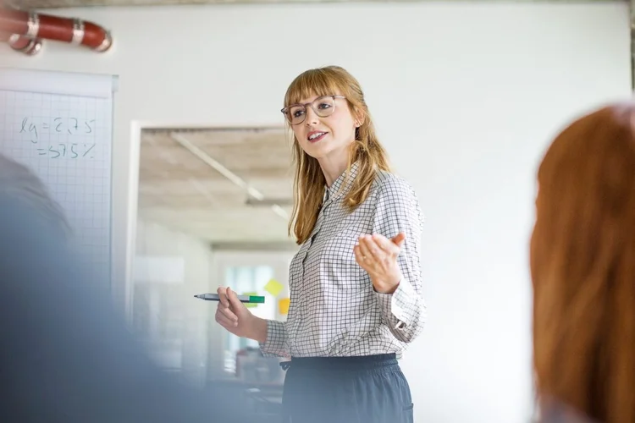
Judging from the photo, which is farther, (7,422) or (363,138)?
(363,138)

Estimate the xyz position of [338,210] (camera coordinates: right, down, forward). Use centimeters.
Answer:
(5, 0, 162)

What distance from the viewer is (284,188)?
3.64 metres

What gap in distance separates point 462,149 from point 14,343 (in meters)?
3.19

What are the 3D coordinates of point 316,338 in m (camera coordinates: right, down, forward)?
(0.00, 0.25, 1.45)

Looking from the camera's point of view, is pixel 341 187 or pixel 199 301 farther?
pixel 199 301

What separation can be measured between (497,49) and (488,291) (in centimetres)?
115

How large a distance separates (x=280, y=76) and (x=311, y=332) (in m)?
2.31

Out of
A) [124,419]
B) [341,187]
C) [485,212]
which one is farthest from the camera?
[485,212]

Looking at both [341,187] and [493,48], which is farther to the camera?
[493,48]

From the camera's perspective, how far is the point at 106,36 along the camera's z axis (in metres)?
3.62

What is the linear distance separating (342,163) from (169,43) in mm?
2218

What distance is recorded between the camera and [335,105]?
175 centimetres

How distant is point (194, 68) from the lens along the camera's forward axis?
143 inches

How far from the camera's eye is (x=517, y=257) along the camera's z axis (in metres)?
3.46

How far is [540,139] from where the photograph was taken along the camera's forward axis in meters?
3.55

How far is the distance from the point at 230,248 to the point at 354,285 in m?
2.19

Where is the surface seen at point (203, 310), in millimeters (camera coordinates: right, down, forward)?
(-541, 468, 3547)

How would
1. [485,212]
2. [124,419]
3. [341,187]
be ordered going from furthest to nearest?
[485,212]
[341,187]
[124,419]

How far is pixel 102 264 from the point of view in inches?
19.6

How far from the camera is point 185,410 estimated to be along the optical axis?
1.55 feet

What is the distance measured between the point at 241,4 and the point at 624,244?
3316 mm

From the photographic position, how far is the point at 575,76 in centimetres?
356
